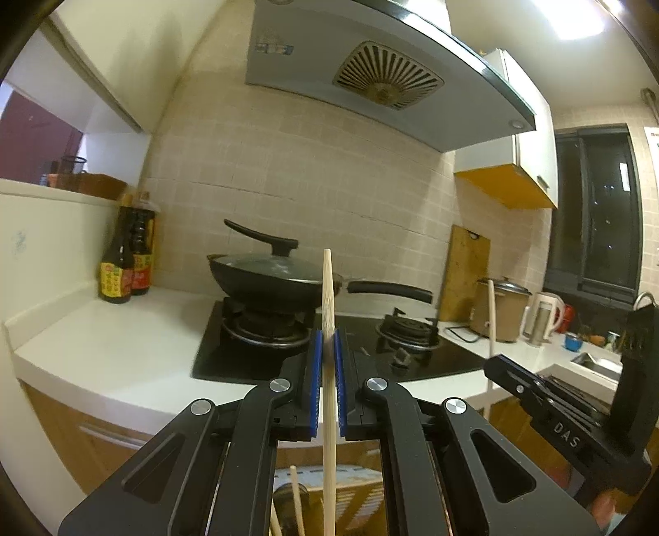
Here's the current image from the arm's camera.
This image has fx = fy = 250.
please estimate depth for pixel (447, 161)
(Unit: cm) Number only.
101.9
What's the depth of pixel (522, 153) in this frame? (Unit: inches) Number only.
27.8
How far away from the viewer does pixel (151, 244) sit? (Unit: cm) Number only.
60.3
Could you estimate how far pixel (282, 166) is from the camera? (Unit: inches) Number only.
31.6
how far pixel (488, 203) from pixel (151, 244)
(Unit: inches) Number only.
60.1
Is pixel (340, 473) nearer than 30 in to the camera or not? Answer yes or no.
Yes.
